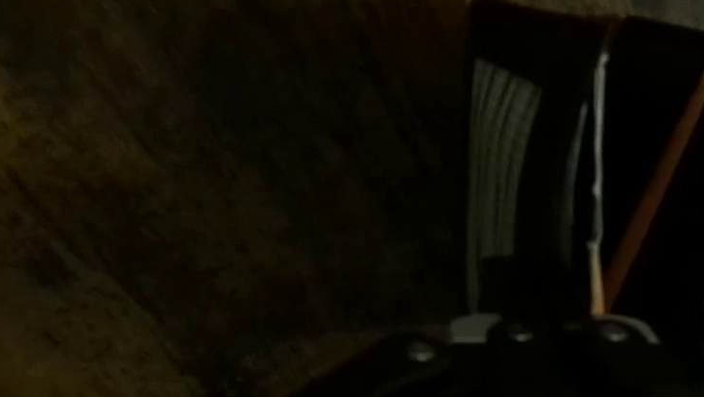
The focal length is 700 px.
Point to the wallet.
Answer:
[645, 141]

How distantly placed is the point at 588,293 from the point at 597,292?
0.058 feet

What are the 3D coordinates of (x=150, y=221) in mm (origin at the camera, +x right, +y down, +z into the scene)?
(-68, 8, 246)

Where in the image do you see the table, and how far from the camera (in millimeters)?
(98, 189), 242 millimeters

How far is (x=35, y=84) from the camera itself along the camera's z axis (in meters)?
0.23

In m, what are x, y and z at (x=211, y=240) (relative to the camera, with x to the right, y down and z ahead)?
(-0.048, 0.015, 0.248)

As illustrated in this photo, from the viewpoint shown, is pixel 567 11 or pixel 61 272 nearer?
pixel 567 11

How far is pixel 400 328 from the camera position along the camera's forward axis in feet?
0.85

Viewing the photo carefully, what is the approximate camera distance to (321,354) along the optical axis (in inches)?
10.33

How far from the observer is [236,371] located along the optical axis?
26.4cm

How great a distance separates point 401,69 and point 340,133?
2.9cm

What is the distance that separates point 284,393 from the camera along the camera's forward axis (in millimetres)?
267

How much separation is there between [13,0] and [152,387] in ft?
0.46

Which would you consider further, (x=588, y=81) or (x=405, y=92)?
(x=405, y=92)

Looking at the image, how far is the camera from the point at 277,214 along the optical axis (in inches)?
9.67

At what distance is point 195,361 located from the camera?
10.31 inches

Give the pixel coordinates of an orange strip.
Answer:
[664,177]

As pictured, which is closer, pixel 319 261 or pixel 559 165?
pixel 559 165

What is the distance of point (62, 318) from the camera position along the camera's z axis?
25.6 cm

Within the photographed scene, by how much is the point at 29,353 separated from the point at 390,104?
15.7 cm
